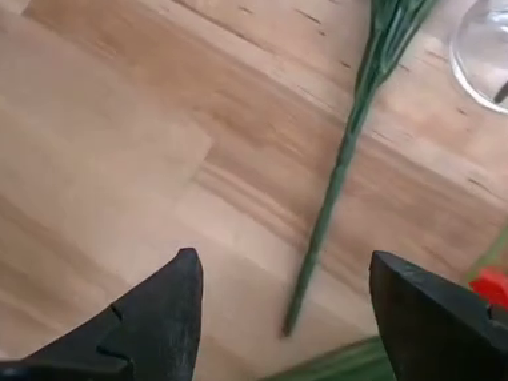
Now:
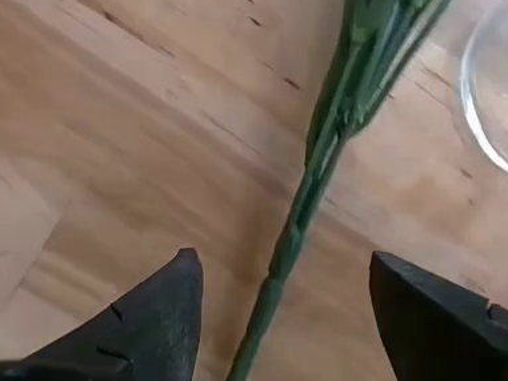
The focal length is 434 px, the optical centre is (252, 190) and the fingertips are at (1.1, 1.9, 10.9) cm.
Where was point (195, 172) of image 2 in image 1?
[291, 116]
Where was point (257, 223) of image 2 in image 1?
[328, 143]
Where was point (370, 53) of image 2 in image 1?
[386, 36]
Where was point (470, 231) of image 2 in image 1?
[469, 148]
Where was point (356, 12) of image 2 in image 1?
[377, 16]
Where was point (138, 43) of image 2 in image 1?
[256, 48]
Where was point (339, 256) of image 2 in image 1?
[379, 161]
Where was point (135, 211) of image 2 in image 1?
[256, 138]
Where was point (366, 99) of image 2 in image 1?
[386, 60]
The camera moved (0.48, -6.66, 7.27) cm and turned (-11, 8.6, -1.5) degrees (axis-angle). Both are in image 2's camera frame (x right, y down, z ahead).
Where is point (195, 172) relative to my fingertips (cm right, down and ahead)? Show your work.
Match in image 1: (291, 116)
Lens distortion: small
With the camera's turn undone = (291, 116) rotated by (11, -8.6, 1.5) degrees = (229, 27)
Shift in y = 27 - 172 = -145 px
Pixels from centre = 27 - 190 = -163 px
Depth = (focal length * move down - pixels from centre * move ahead) / shift = (434 * (-6.66) - (-163) * 7.27) / (-145) = (-2890.44 - (-1185.01)) / (-145) = -1705.43 / (-145) = 11.8 cm
Right of the camera = (x - centre x) * depth / focal length = (195 - 252) * 11.8 / 434 = -1.5 cm
Down from the camera = (y - centre y) * depth / focal length = (172 - 190) * 11.8 / 434 = -0.5 cm
Offset = (right, down, depth) - fingertips = (-1.5, -0.5, 11.8) - (1.1, 1.9, 10.9) = (-2.6, -2.4, 0.9) cm
Would closing now pinch that exact spot? no
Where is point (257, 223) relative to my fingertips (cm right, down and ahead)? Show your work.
Match in image 1: (328, 143)
Lens distortion: small
With the camera's turn undone = (328, 143) rotated by (11, -8.6, 1.5) degrees = (266, 58)
Shift in y = 58 - 223 = -165 px
Pixels from centre = 58 - 190 = -132 px
Depth = (focal length * move down - pixels from centre * move ahead) / shift = (434 * (-6.66) - (-132) * 7.27) / (-165) = (-2890.44 - (-959.64)) / (-165) = -1930.8 / (-165) = 11.7 cm
Right of the camera = (x - centre x) * depth / focal length = (257 - 252) * 11.7 / 434 = 0.1 cm
Down from the camera = (y - centre y) * depth / focal length = (223 - 190) * 11.7 / 434 = 0.9 cm
Offset = (right, down, depth) - fingertips = (0.1, 0.9, 11.7) - (1.1, 1.9, 10.9) = (-1.0, -1.0, 0.8) cm
Would closing now pinch that exact spot? maybe
